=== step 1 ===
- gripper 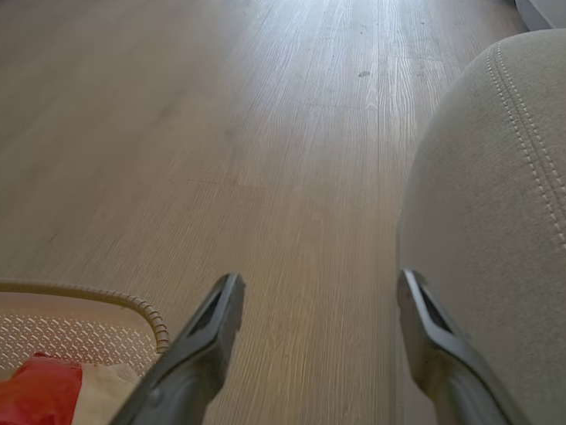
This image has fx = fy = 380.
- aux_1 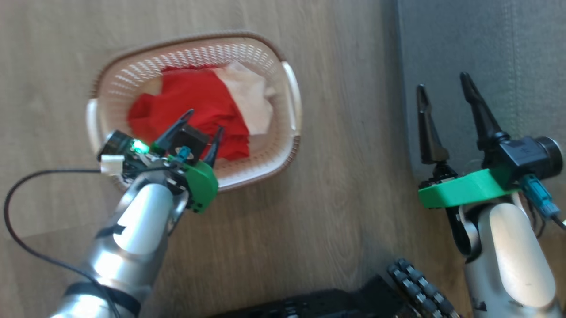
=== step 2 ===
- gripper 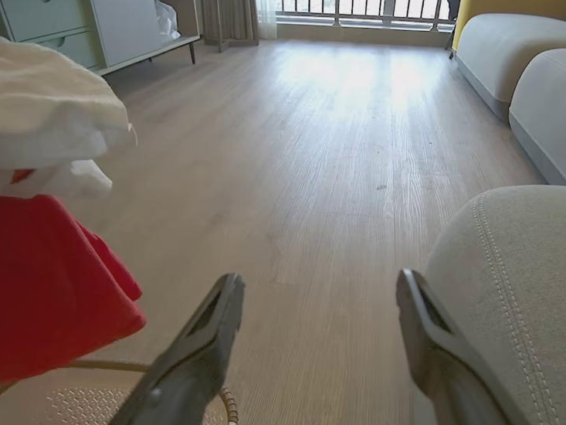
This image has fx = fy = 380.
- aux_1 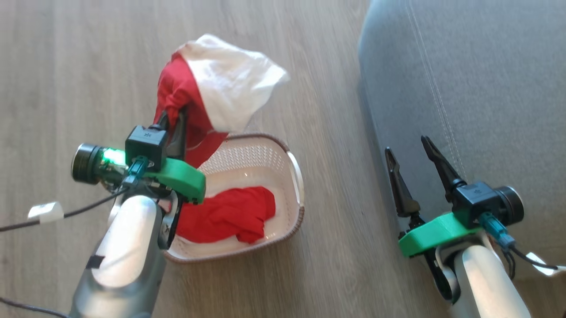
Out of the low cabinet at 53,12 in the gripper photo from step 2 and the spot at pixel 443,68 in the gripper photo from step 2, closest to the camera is the low cabinet at 53,12 in the gripper photo from step 2.
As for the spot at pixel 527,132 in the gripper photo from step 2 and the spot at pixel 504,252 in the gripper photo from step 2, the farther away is the spot at pixel 527,132 in the gripper photo from step 2.
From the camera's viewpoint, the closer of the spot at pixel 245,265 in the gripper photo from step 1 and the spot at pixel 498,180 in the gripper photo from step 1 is the spot at pixel 498,180 in the gripper photo from step 1.
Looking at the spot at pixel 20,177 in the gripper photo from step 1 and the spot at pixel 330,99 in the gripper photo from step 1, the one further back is the spot at pixel 330,99 in the gripper photo from step 1.
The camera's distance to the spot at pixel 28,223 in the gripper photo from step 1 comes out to 64.9 cm.
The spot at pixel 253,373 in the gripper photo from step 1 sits 46.2 cm from the camera.
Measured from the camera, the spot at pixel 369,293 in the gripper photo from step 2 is 76.8 cm away.
